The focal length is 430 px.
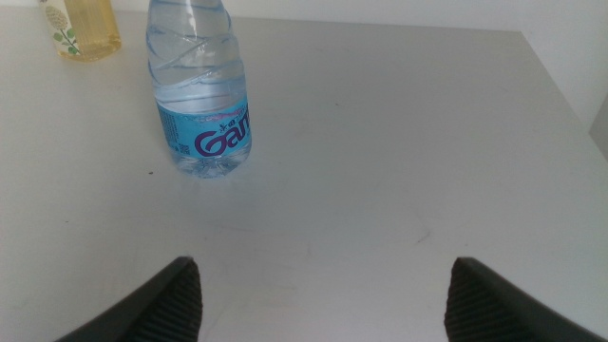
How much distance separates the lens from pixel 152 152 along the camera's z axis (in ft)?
1.208

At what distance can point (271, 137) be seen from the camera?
15.33 inches

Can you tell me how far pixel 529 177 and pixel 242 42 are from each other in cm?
36.8

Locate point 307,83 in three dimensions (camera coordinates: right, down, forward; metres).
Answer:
(0.004, -0.096, 0.469)

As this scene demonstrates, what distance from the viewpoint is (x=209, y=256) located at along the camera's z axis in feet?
0.932

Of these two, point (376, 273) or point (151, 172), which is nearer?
point (376, 273)

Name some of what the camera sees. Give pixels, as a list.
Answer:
- water bottle (202,104)

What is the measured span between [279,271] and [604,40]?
0.573m

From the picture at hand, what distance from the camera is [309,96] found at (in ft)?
1.462

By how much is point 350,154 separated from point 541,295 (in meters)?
0.175

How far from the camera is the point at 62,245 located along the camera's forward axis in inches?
11.38

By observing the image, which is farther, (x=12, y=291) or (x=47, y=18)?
(x=47, y=18)

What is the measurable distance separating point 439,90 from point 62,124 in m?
0.374

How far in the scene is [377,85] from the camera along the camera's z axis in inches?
18.40

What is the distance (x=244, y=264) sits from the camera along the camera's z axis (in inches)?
10.99

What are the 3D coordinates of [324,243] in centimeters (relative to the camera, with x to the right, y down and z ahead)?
(1.4, 5.0, 29.4)

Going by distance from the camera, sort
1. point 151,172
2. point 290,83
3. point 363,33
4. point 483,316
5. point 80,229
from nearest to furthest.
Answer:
point 483,316, point 80,229, point 151,172, point 290,83, point 363,33

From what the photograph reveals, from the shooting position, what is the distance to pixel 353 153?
14.68 inches
